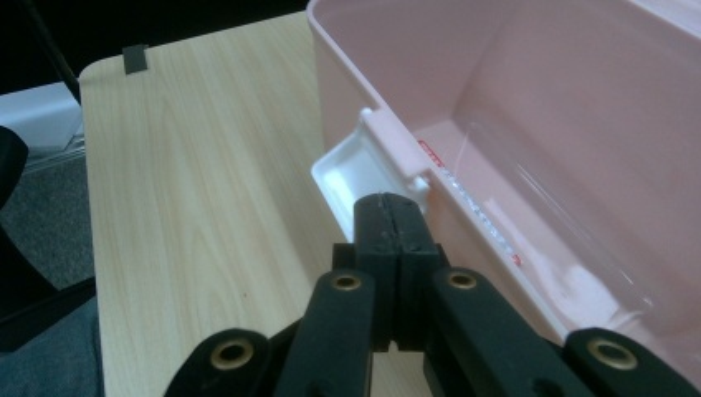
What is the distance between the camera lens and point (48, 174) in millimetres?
1087

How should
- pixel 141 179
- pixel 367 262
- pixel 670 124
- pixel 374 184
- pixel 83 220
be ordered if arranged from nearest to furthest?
pixel 367 262, pixel 374 184, pixel 670 124, pixel 141 179, pixel 83 220

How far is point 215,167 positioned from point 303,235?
3.70 inches

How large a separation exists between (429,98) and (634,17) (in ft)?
0.431

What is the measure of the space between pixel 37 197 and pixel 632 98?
136.2 cm

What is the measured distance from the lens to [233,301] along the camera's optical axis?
21.9cm

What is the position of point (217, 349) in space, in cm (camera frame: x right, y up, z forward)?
(-2.1, -2.4, 5.7)

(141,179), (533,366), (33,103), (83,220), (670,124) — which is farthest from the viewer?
(33,103)

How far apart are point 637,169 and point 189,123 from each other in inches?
12.76

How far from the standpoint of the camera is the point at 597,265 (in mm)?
233

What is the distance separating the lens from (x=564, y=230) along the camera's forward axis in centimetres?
24.7

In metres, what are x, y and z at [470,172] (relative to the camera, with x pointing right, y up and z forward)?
(0.093, 0.020, 0.276)

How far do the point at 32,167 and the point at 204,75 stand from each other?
1.132m

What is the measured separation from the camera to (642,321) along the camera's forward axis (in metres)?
0.211

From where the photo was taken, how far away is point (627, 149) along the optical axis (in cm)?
21.1

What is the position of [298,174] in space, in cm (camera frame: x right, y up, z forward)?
(-3.9, 1.8, 27.5)

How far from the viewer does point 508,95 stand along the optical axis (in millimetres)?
275

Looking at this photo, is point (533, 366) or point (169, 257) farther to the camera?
point (169, 257)

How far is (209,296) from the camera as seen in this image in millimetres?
221

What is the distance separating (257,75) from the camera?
1.120 feet

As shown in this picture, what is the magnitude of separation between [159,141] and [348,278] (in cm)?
28.0

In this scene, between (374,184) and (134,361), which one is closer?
(374,184)

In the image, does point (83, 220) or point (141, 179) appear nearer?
point (141, 179)
